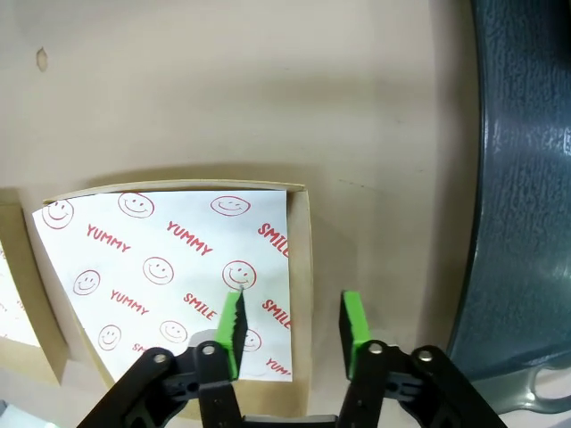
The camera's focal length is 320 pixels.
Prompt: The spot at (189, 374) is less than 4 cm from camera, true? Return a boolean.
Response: false

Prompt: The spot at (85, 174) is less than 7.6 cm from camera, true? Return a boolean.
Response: false

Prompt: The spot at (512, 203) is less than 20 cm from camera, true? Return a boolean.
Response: true

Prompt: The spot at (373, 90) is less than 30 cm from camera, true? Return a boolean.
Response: true

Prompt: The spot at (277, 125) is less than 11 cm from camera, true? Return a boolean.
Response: false

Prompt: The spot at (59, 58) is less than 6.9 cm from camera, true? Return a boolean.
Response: false

